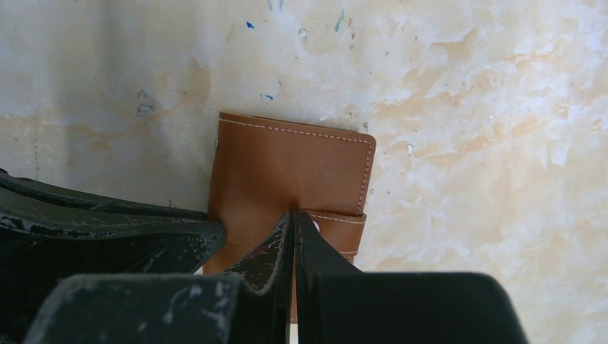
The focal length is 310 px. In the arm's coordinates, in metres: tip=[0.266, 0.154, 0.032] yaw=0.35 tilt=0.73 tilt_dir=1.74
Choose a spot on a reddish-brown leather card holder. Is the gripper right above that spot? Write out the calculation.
Reddish-brown leather card holder: at (292, 166)
Spot straight below the gripper: (292, 209)
Offset right in the image ≈ 0.000 m
Offset up in the image ≈ 0.022 m
Image right, in the arm's axes = (cos(yaw), sin(yaw)) = (cos(0.35), sin(0.35)) = (0.939, 0.343)
Image up, in the arm's axes = (-sin(yaw), cos(yaw)) = (-0.343, 0.939)
Move = offset right × image right + offset up × image up = 0.000 × (0.939, 0.343) + 0.022 × (-0.343, 0.939) = (-0.008, 0.021) m
Target = tip + move = (0.266, 0.154) + (-0.008, 0.021) = (0.258, 0.175) m
Distance to move = √((-0.008)² + 0.021²) = 0.022 m
Lined up (within 0.02 m)? 0.022 ≥ 0.02, so no
